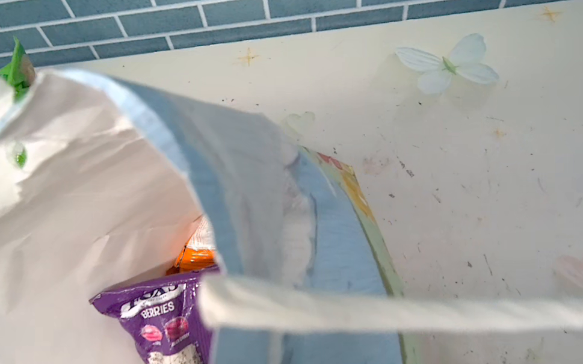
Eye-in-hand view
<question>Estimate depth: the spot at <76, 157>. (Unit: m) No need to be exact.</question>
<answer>0.11</answer>
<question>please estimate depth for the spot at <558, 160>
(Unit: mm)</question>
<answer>436</answer>
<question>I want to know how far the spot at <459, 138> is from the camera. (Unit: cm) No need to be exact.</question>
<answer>46</answer>
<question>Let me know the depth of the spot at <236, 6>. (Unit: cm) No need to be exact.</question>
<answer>57</answer>
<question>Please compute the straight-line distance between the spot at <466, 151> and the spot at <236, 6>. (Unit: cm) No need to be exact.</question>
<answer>35</answer>
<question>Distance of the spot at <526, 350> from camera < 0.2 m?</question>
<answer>No</answer>
